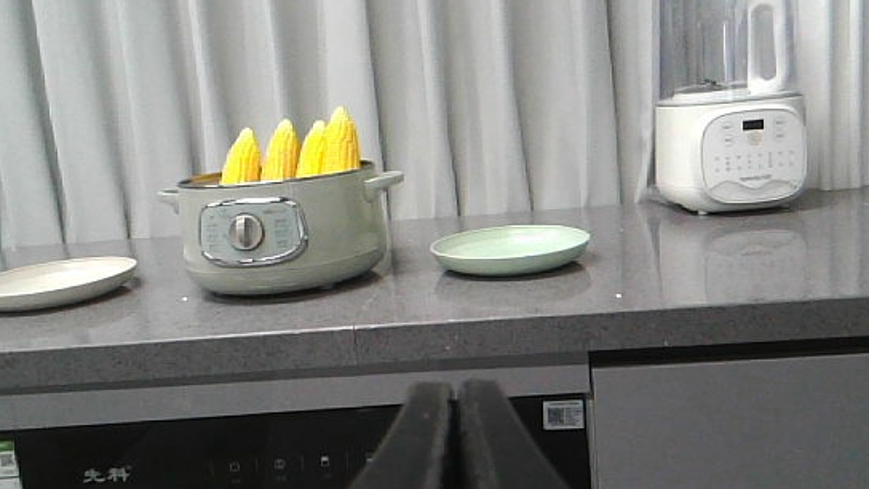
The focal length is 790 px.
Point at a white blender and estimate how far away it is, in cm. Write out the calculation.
Position in the image: (729, 93)
Opposite edges: (654, 89), (797, 83)
Span in the image = √((797 − 654)² + (89 − 83)²) = 143 px
Physical span ≈ 22.5 cm
Depth = focal length × physical span / span in the image = 790 × 22.5 / 143 = 124.3 cm
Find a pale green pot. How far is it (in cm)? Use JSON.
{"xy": [278, 234], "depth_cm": 86.6}
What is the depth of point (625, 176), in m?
1.384
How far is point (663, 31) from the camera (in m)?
1.282
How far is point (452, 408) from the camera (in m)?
0.107
